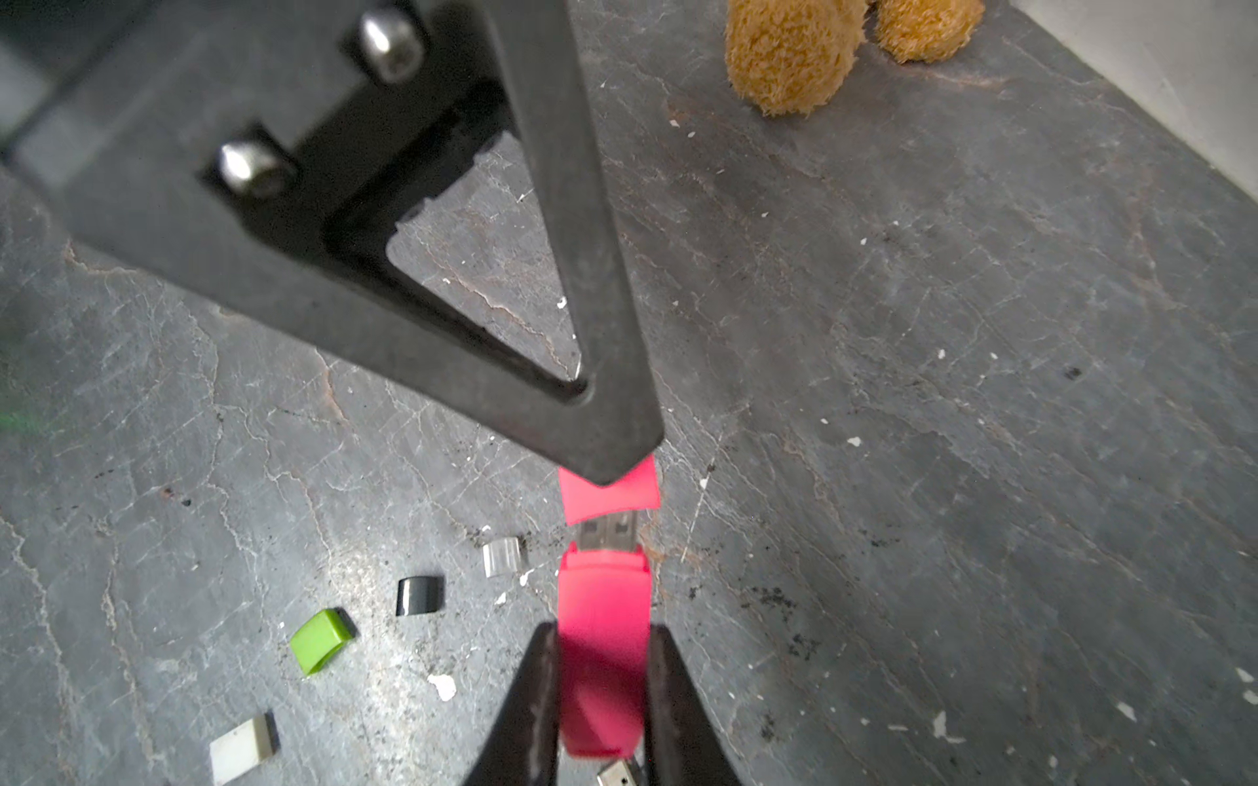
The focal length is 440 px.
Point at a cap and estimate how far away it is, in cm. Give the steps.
Pixel: (609, 492)
Opposite edges: (562, 497), (658, 481)
Span in pixels = sqrt((658 - 562)**2 + (497 - 481)**2) = 97 px
True span ~ 1.8 cm
Depth = focal length * true span / span in pixels = 440 * 1.8 / 97 = 8.2 cm
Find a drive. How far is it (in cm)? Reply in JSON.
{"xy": [602, 606], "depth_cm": 8.6}
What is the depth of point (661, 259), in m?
0.256
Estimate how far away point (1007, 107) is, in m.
0.289
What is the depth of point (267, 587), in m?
0.203
